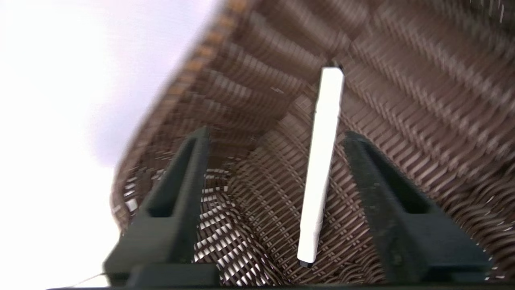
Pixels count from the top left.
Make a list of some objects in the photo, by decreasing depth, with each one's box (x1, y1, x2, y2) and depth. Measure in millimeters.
1. white stick: [297, 67, 344, 267], 204 mm
2. brown wicker basket: [112, 0, 515, 285], 171 mm

